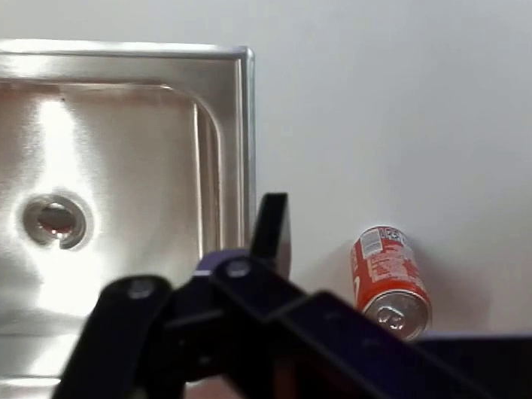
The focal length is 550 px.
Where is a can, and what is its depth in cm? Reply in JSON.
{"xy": [385, 265], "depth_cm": 43.9}
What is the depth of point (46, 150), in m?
0.577
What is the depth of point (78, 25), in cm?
44.4
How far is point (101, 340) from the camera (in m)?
0.092
